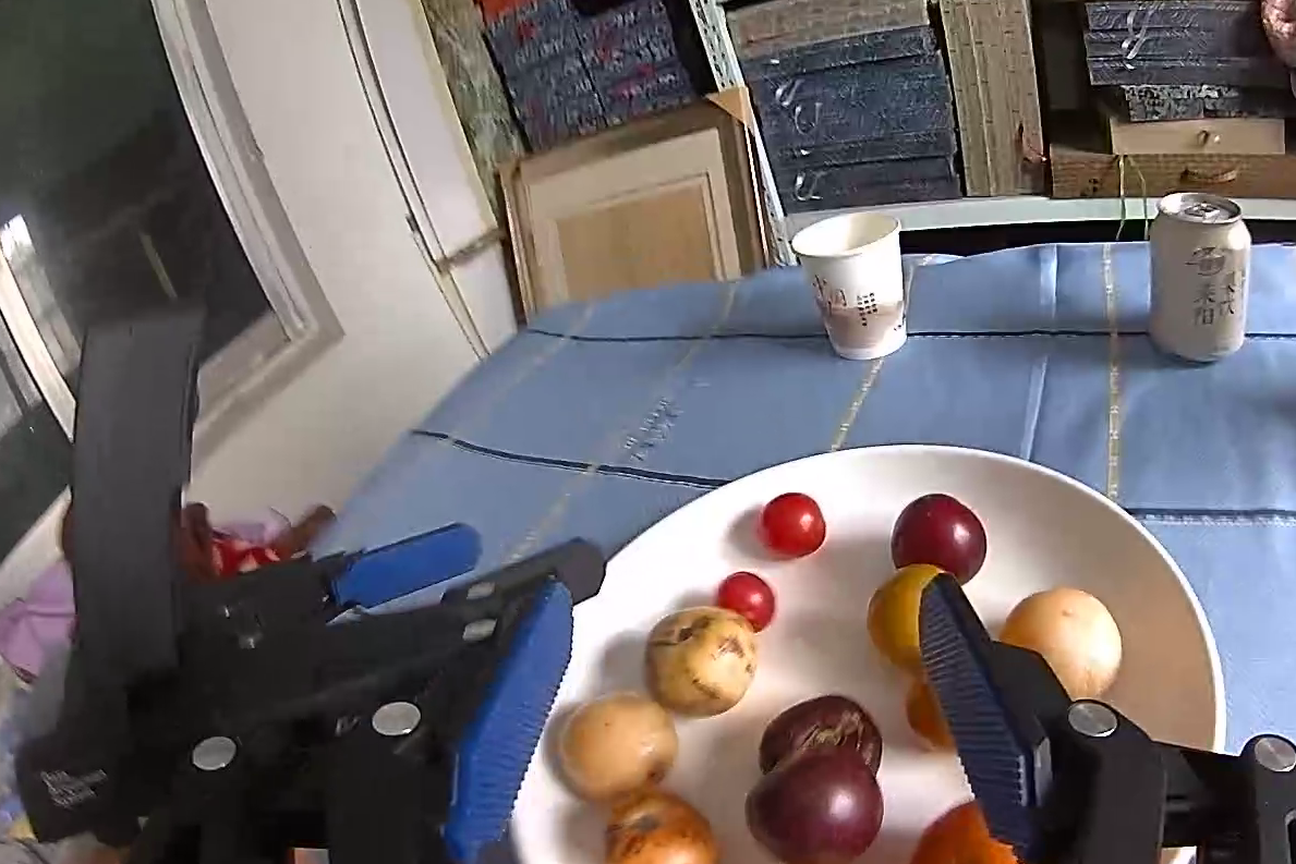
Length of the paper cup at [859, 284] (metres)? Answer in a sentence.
The estimated length of the paper cup at [859, 284] is 0.103 m.

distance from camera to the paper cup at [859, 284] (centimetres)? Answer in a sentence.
The distance between the lens and the paper cup at [859, 284] is 41.7 cm.

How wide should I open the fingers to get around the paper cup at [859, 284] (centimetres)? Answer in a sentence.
The real-world width of the paper cup at [859, 284] is close to 6.2 cm.

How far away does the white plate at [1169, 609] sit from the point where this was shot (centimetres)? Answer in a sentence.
The white plate at [1169, 609] appears at a camera distance of 19.8 cm.

